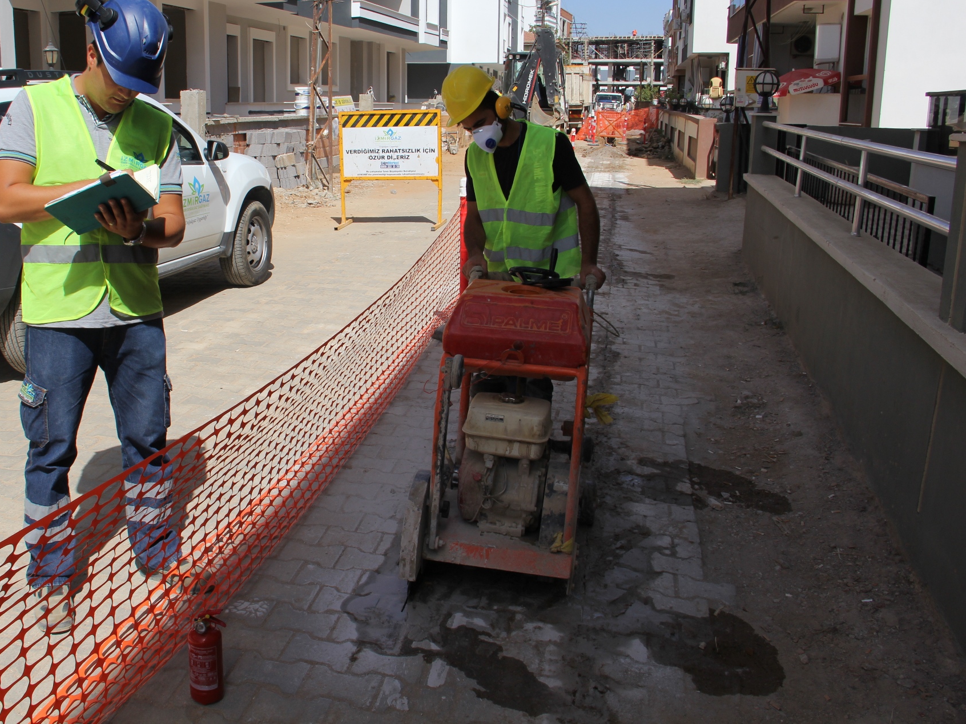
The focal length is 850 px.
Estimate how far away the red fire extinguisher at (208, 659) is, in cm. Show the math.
Endpoints: (207, 614), (204, 705)
True size ≈ 28.0 cm
Size in the image = √((207 − 204)² + (705 − 614)²) = 91 px
Depth = focal length × true size ÷ size in the image = 850 × 28.0 ÷ 91 = 261.5 cm
